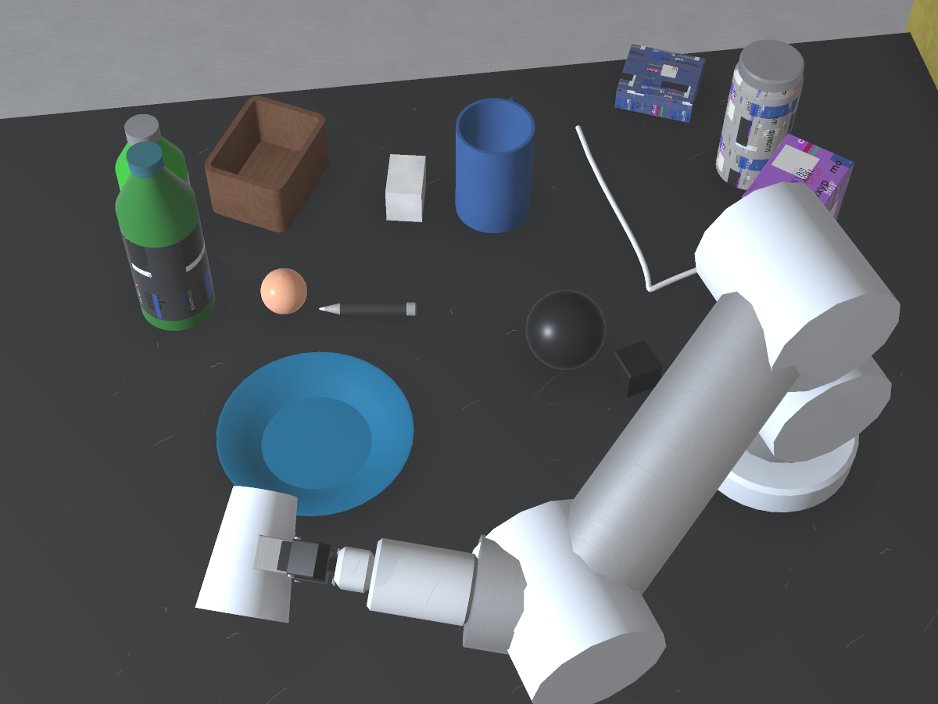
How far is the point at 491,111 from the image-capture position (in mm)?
1443

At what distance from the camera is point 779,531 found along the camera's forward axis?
4.199ft

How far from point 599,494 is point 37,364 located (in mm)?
569

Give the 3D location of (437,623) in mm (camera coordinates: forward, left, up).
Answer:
(1226, 26, -220)

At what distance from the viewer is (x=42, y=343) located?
1.39m

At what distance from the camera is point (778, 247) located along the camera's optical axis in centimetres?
110.0

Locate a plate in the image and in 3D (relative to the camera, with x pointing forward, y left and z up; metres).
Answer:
(316,431), at (1.331, 0.134, -0.070)

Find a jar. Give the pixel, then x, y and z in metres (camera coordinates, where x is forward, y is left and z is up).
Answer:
(759,109), at (1.420, -0.273, 0.228)

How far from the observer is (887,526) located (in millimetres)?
1284

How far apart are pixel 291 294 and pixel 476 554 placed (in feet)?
1.22

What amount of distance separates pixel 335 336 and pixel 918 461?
1.752ft

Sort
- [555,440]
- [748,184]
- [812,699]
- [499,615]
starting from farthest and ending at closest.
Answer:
[748,184]
[555,440]
[812,699]
[499,615]

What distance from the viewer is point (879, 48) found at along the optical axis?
5.388ft

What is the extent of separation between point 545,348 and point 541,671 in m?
0.36

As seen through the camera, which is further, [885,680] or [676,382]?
[885,680]

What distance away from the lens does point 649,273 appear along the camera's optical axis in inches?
56.81

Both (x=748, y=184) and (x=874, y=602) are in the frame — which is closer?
(x=874, y=602)

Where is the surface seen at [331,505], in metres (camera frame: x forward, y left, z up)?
(1.270, 0.115, -0.129)

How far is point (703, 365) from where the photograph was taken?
110.4 centimetres
